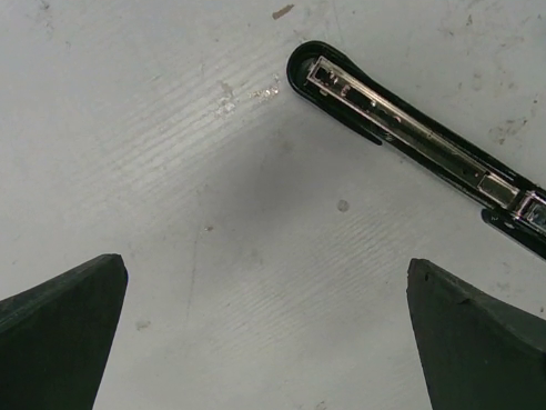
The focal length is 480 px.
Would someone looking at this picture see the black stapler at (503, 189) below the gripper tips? no
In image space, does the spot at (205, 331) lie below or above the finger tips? below
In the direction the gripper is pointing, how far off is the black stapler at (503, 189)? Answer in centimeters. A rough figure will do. around 9 cm
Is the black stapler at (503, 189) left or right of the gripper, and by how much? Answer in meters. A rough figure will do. right 0.12 m
